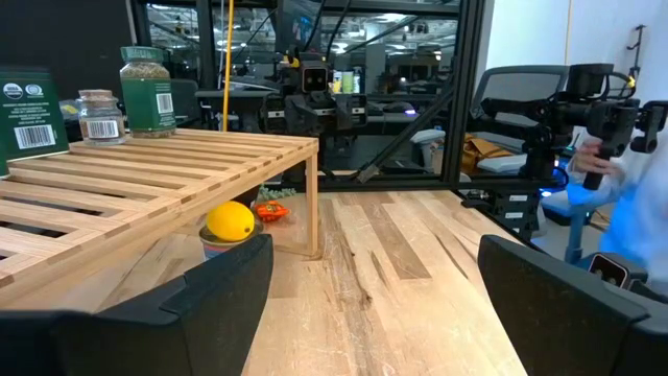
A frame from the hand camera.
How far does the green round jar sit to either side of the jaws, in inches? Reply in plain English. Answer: Centering the tool tip on the green round jar calls for a sideways translation of 9.5 in left.
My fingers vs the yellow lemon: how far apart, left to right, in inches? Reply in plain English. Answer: Measured sideways from the fingers, the position of the yellow lemon is 5.6 in left.
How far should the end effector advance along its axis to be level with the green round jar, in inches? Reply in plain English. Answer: Along the gripper's pointing direction, the green round jar lies ahead of the fingertips by 12.9 in.
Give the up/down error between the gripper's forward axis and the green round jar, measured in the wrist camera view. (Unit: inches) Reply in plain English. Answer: In the wrist camera image, the vertical offset of the green round jar from the gripper's pointing line is 1.3 in up.
